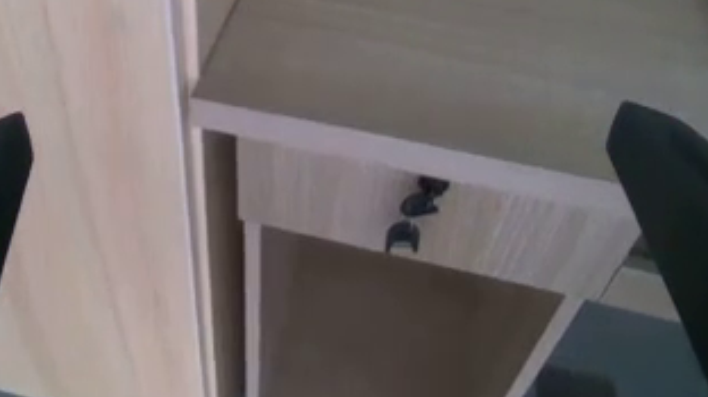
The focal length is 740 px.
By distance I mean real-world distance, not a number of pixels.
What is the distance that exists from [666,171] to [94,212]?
59.5 cm

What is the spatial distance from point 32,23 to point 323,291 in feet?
2.162

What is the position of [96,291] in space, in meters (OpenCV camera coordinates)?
(-0.266, 0.096, 0.748)

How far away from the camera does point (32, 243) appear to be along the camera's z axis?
27.87 inches

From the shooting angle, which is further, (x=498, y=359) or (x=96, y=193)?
(x=498, y=359)

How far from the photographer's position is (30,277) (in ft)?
2.495

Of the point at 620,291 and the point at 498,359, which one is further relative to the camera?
the point at 498,359

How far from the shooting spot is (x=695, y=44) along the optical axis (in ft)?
1.965

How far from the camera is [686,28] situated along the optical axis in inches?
24.02

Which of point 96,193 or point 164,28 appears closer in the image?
point 164,28

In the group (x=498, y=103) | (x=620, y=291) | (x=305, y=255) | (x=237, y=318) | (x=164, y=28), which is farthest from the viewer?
(x=305, y=255)

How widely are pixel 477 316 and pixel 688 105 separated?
21.85 inches

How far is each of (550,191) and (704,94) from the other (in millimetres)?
146

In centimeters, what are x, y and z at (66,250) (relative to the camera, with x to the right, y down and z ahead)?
(-28.0, 5.2, 70.3)

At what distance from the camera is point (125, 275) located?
711 millimetres

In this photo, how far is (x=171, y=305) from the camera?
0.736 m

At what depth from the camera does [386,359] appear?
40.50 inches

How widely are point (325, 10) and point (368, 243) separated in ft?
0.614

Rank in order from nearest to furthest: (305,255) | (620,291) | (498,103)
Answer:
(498,103) < (620,291) < (305,255)

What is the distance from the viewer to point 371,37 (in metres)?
0.565

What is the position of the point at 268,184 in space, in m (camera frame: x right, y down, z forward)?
(-0.068, -0.010, 0.581)

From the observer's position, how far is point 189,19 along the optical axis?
19.02 inches

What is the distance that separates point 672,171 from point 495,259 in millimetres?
490
